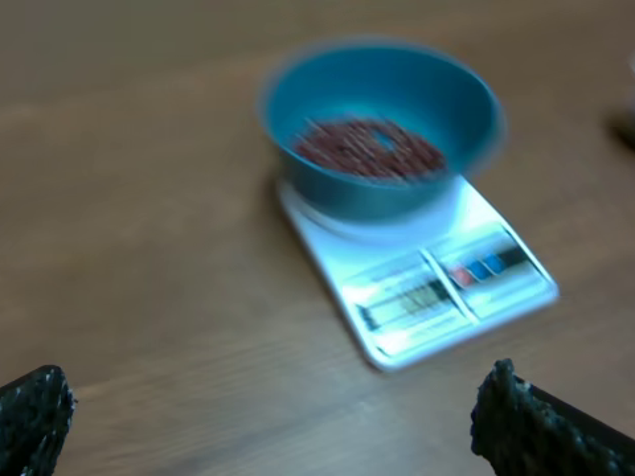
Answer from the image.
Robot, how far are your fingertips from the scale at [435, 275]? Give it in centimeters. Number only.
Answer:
24.8
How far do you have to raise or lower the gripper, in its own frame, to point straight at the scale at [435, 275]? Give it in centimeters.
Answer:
9.0 down
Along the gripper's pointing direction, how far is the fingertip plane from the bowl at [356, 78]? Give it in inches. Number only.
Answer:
12.8
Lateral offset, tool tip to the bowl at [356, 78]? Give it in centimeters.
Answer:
6.6 to the right
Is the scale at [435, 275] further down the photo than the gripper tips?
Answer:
no
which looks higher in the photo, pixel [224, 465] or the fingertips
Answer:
the fingertips
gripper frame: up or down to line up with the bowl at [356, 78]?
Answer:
up
